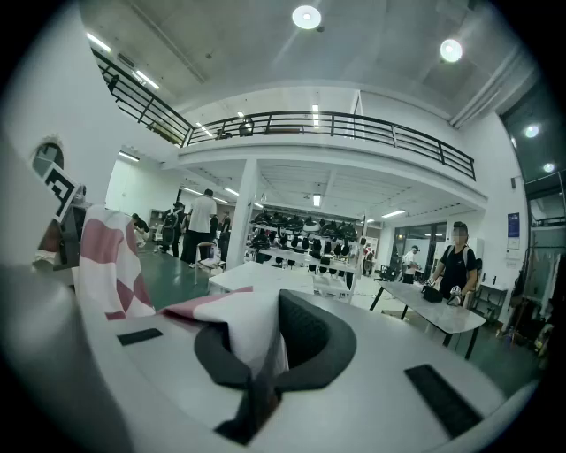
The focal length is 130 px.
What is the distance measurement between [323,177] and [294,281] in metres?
2.743

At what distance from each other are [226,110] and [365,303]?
341.47 inches

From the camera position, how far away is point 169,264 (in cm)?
230.2

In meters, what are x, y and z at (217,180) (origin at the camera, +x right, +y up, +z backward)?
(-2.321, 1.581, -4.459)

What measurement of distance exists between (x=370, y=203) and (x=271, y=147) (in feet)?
12.208

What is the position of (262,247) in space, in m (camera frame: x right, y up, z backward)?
(-0.338, -0.400, -2.334)

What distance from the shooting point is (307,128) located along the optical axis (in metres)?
2.363

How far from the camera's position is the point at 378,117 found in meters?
2.105

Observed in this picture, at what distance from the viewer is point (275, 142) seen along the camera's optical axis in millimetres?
2143

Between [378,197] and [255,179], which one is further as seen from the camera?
[378,197]

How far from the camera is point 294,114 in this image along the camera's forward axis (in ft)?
8.219

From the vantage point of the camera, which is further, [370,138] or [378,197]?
[378,197]

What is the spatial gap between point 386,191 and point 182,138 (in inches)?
230.29

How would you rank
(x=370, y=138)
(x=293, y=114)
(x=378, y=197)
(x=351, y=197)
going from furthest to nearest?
(x=351, y=197) > (x=378, y=197) > (x=293, y=114) > (x=370, y=138)

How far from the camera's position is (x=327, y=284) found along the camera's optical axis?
2120 millimetres

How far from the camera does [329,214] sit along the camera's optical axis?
220.6 centimetres

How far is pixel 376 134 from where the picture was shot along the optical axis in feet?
6.519
